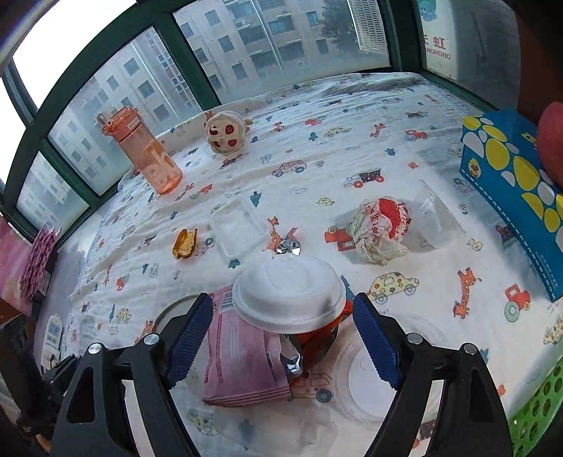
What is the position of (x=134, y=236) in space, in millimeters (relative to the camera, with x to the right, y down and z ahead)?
(-296, -6, 368)

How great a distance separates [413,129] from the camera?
0.928 feet

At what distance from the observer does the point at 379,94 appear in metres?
0.391

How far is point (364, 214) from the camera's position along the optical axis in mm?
178

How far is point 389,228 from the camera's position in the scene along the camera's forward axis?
0.163 metres

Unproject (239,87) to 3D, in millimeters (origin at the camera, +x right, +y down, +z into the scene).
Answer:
(-117, -428, 492)

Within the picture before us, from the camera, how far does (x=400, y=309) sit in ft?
0.525

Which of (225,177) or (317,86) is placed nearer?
(225,177)

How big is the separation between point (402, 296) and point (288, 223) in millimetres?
150

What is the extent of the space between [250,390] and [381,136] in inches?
14.51

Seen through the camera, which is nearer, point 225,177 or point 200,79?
point 225,177

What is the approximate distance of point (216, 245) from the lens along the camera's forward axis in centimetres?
27.7

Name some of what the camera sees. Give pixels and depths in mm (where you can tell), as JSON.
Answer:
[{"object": "orange wrapper", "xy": [324, 330], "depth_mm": 146}, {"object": "clear plastic tray", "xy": [241, 229]}, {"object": "crumpled paper wrapper", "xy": [380, 229], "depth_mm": 163}, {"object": "green basket", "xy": [538, 404]}, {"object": "white lid", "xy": [289, 294]}, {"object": "pink wrapper", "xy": [243, 359], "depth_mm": 119}]

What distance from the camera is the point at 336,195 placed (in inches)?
10.10

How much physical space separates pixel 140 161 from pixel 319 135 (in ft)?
1.150

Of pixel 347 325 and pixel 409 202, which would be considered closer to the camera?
pixel 347 325

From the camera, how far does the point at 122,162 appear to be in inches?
23.04

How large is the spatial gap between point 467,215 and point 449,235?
4.3 centimetres
